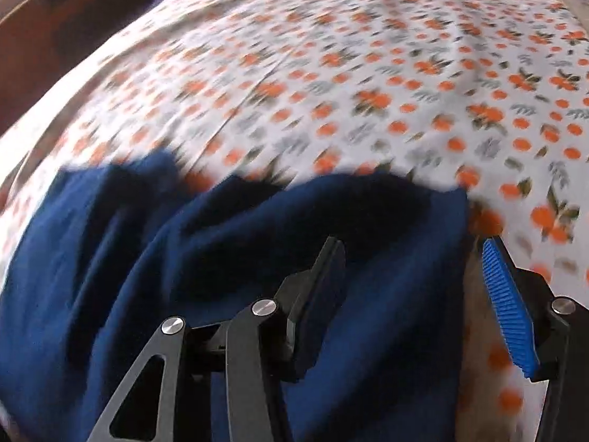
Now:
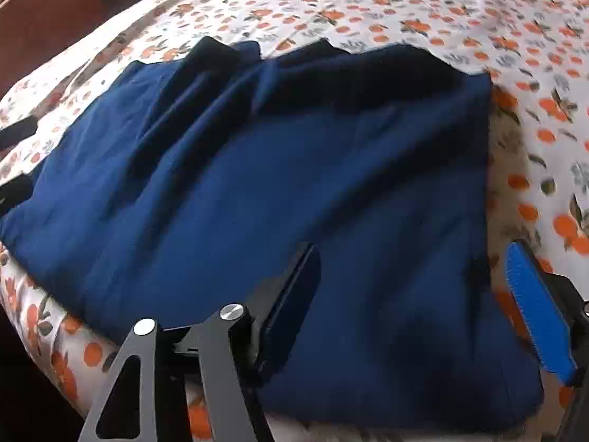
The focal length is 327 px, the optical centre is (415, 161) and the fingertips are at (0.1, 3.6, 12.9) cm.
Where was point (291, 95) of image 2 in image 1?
[205, 281]
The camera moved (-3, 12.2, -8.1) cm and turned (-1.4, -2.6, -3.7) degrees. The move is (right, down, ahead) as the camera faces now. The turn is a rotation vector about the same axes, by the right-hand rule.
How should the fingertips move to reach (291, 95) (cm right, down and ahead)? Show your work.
Match in image 1: (205, 281)
Lens distortion: too large to triangulate
Estimated depth ~ 26.3 cm
Right of the camera ~ -10.6 cm
Down from the camera ~ -5.7 cm
Offset = (right, down, depth) - fingertips = (-10.6, -5.7, 26.3) - (0.1, 3.6, 12.9) = (-10.7, -9.3, 13.4) cm
Between the fingers? no
